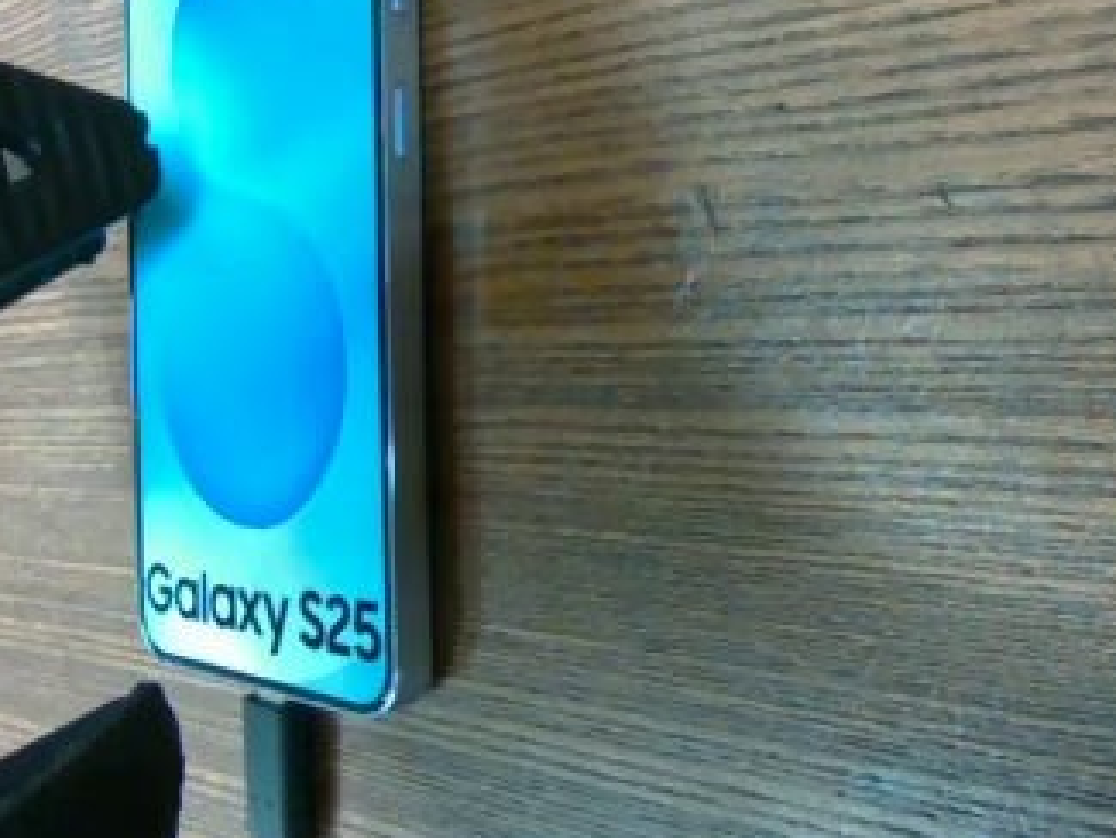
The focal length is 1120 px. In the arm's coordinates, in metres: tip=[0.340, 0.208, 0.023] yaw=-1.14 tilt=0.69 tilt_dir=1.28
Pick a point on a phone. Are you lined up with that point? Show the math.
Phone: at (272, 70)
Going straight down, the gripper lands at: (882, 661)
Error right in the picture ~ -0.094 m
Error up in the picture ~ 0.075 m
Picture right, in the arm's axes = (cos(yaw), sin(yaw)) = (cos(-1.14), sin(-1.14)) = (0.418, -0.909)
Picture up, in the arm's axes = (-sin(yaw), cos(yaw)) = (0.909, 0.418)
Move = error right * picture right + error up * picture up = -0.094 * (0.418, -0.909) + 0.075 * (0.909, 0.418) = (0.029, 0.117) m
Goal = tip + move = (0.340, 0.208) + (0.029, 0.117) = (0.369, 0.325) m
Distance to move = sqrt(0.029**2 + 0.117**2) = 0.121 m
Lined up (within 0.02 m)? 0.121 >= 0.02, so no
